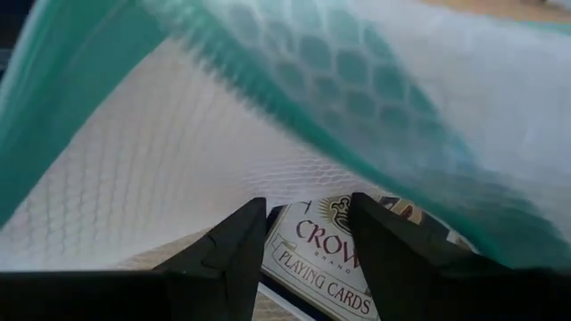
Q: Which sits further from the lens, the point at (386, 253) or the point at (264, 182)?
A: I'd go with the point at (264, 182).
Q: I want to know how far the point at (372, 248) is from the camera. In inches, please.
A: 3.3 in from the camera.
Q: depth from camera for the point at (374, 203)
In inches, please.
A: 3.8 in from the camera.
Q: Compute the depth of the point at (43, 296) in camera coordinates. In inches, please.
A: I'd say 1.3 in.
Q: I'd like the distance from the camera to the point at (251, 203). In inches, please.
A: 3.8 in from the camera.
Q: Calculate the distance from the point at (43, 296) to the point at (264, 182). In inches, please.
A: I get 4.1 in.
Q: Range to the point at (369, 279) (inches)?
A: It's 3.5 in away.
